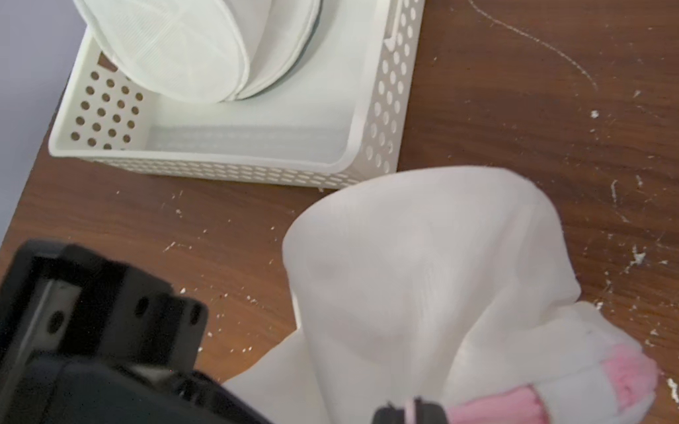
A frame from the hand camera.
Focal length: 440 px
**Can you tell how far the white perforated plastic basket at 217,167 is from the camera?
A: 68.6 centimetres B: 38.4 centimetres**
B

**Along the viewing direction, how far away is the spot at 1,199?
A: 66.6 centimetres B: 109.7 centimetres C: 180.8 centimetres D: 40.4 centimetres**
A

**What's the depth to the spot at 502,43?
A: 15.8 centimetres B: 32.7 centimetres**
B

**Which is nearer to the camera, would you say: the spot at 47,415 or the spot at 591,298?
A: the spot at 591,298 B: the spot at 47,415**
B

